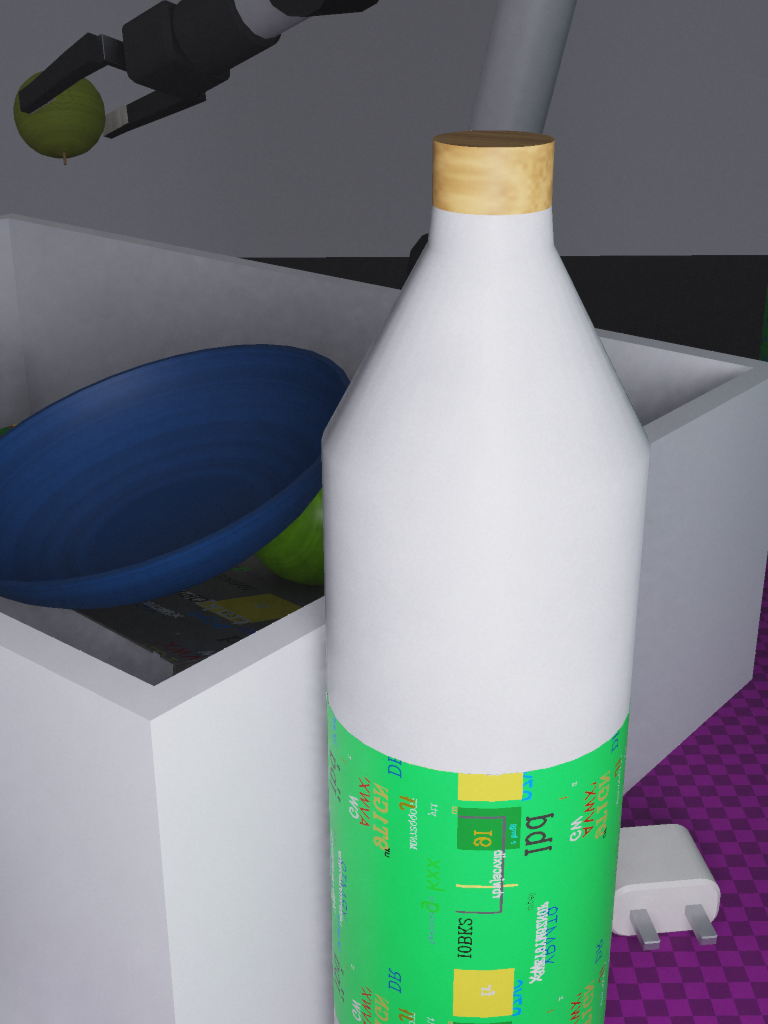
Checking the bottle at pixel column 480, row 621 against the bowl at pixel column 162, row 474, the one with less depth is the bottle.
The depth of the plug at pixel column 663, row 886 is 0.516 meters.
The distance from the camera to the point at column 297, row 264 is 4.924 meters.
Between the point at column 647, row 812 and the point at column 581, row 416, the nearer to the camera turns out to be the point at column 581, row 416.
